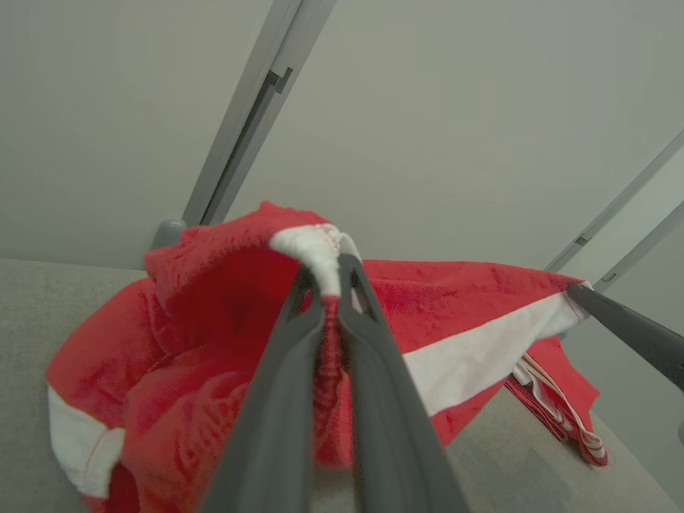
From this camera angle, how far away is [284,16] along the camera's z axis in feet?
1.316

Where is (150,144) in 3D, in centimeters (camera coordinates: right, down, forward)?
(-23.1, -13.5, 43.3)

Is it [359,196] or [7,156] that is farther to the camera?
[359,196]

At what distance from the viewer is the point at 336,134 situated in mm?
528

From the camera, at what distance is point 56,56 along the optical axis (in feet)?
1.126

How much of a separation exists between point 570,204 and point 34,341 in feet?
3.268

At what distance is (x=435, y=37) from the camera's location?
486 millimetres

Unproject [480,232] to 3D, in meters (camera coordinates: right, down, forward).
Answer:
(0.303, -0.052, 0.809)

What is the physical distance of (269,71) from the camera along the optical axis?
17.12 inches

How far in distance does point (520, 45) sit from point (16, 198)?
0.710 m

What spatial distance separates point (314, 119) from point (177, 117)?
6.95 inches

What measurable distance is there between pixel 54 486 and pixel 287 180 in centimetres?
44.8

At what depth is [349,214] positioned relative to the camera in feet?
2.086

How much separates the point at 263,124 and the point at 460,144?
13.41 inches

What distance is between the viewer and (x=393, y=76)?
500mm

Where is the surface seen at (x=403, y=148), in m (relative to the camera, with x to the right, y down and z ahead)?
(0.099, -0.174, 0.587)

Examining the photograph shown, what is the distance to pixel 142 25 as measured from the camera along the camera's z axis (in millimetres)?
355

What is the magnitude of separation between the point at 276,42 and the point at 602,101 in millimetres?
642

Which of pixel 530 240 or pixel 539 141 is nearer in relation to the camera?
pixel 539 141

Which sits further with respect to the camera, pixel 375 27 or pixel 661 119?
pixel 661 119

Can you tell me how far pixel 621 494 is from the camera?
1.352ft

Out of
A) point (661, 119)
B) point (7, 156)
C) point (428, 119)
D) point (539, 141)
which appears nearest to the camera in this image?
point (7, 156)

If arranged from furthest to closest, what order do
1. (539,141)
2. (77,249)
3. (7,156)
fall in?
(539,141) → (77,249) → (7,156)
